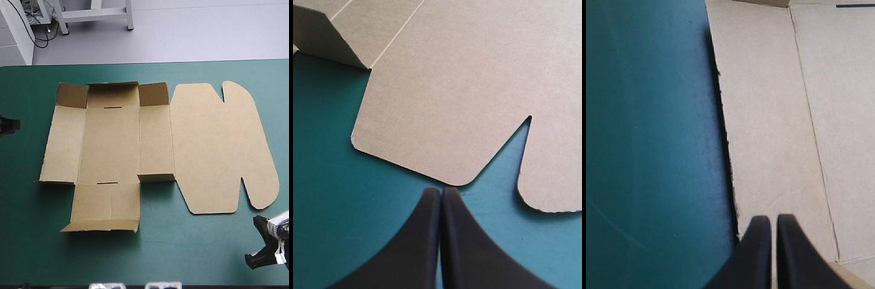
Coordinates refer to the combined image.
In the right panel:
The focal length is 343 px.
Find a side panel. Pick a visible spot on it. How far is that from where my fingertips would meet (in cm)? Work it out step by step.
Where the fingertips would meet: pixel (776, 239), depth ≈ 12.0 cm
Side panel: pixel (767, 125), depth ≈ 35.1 cm
Ahead = object depth - fingertip depth = 35.1 - 12.0 = 23.1 cm
Right of the fingertips ≈ -0.6 cm
Down from the fingertips ≈ -5.6 cm
Distance = √(ahead² + right² + down²) = √(23.1² + (-0.6)² + (-5.6)²) = 23.8 cm
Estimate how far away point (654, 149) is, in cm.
31.9
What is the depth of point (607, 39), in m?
0.334
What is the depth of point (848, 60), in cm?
39.3
